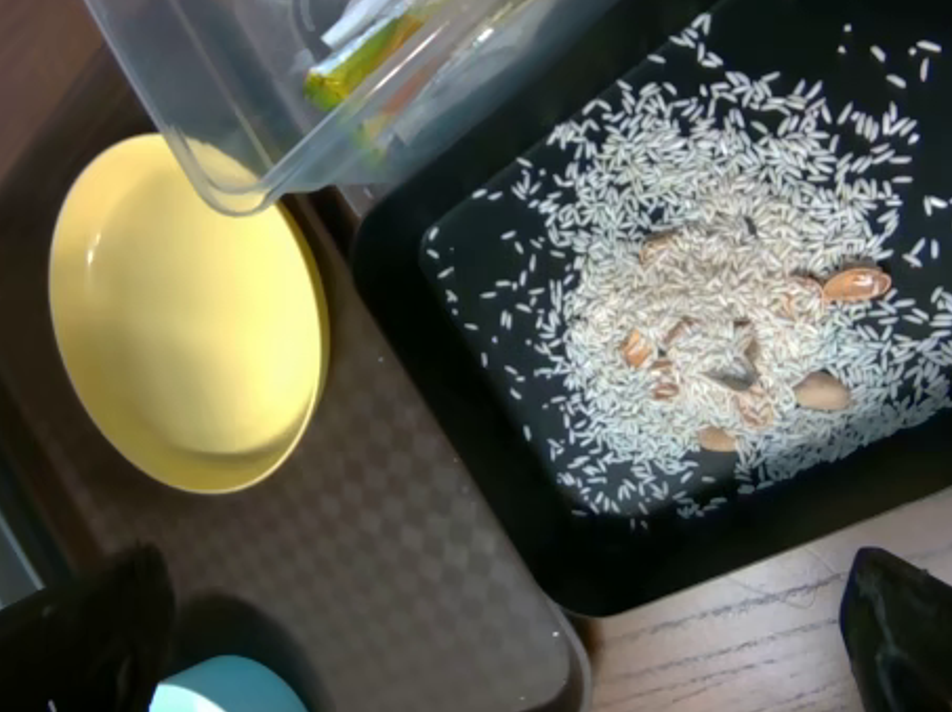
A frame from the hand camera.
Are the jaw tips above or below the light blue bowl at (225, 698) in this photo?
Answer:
Above
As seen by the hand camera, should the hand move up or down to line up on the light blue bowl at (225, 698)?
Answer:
down
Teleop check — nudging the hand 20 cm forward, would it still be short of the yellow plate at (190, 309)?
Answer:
Yep
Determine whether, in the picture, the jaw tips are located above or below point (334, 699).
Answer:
Above
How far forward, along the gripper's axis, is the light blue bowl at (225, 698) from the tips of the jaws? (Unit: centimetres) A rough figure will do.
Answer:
18
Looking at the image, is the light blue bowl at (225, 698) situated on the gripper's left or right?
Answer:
left
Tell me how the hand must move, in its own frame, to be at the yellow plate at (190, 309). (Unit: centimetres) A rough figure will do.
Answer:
17 to the left, then 6 down, then 27 forward
